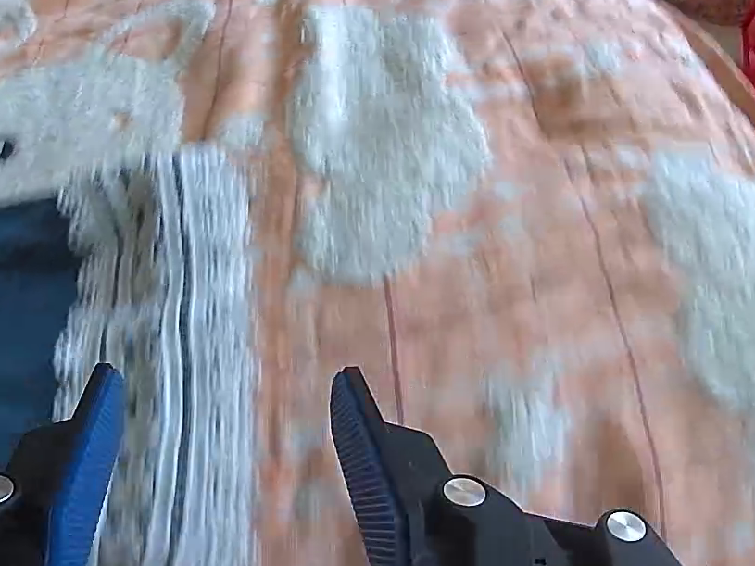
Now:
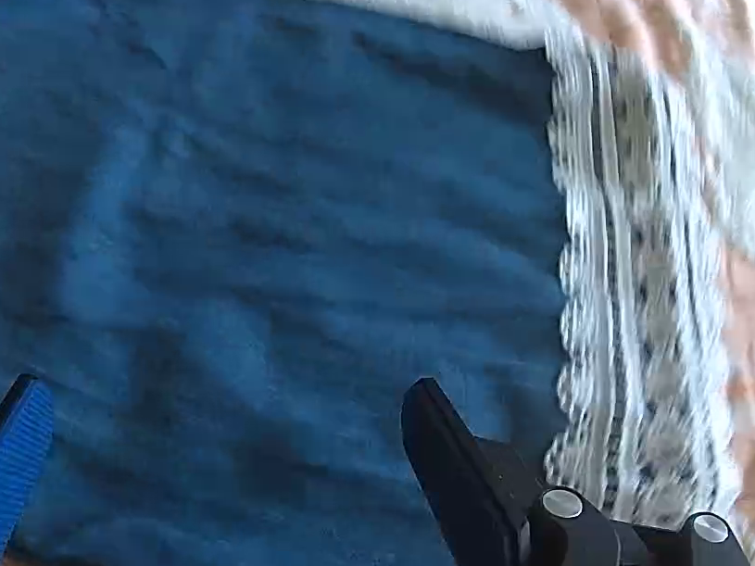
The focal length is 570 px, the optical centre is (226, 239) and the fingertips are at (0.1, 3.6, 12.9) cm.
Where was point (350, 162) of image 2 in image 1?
out of view
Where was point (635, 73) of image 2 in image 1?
[145, 170]
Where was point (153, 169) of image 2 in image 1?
out of view
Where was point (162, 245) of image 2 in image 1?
out of view
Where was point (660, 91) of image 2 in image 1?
[171, 175]
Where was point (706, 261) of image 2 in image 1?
[230, 341]
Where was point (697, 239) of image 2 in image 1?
[207, 327]
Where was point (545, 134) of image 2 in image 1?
[77, 278]
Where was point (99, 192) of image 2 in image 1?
out of view
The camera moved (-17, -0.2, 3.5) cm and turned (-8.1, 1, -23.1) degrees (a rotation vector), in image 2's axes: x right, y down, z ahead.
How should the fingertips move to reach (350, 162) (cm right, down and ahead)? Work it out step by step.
In image 1: out of view, so can't triangulate
Estimated depth ≈ 17.3 cm
Right of the camera ≈ 3.9 cm
Down from the camera ≈ -2.4 cm
From the fingertips = (right, down, depth) − fingertips = (3.9, -2.4, 17.3) − (0.1, 3.6, 12.9) = (3.8, -6.0, 4.4) cm
If I closed now, would that point be between the fingertips? no
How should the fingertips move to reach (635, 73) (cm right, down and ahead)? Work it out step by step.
In image 1: (145, 170)
Lens distortion: too large to triangulate
Estimated depth ≈ 16.8 cm
Right of the camera ≈ 15.6 cm
Down from the camera ≈ -6.3 cm
From the fingertips = (right, down, depth) − fingertips = (15.6, -6.3, 16.8) − (0.1, 3.6, 12.9) = (15.5, -9.9, 3.9) cm
If I closed now, would that point be between the fingertips? no
